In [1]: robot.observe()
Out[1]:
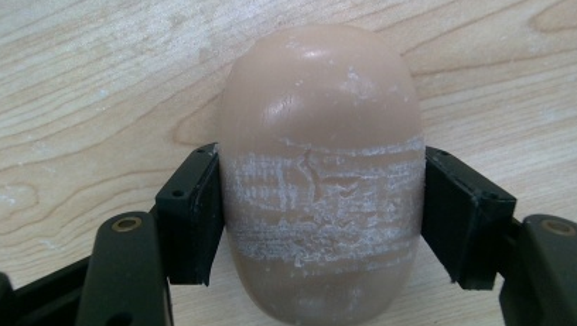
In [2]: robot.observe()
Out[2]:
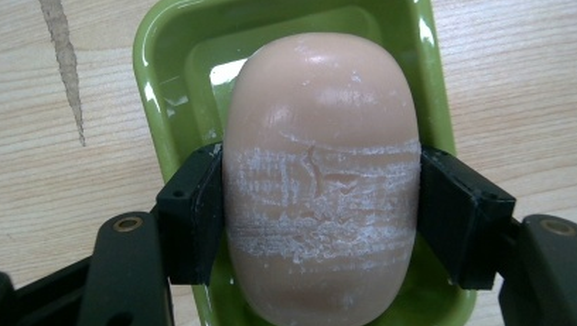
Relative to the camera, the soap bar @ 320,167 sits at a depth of 7.1 cm.
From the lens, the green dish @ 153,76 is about 9.0 cm away.
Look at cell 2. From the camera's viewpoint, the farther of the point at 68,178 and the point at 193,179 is the point at 68,178.
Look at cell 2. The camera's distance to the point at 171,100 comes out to 9.7 cm.
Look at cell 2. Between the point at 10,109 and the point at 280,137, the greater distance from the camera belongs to the point at 10,109.
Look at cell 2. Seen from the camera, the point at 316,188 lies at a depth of 7.2 cm.
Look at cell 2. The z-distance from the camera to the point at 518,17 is 12.2 cm.
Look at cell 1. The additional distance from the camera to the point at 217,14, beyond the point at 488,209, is 2.8 cm.
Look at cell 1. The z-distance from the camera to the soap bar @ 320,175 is 6.8 cm.
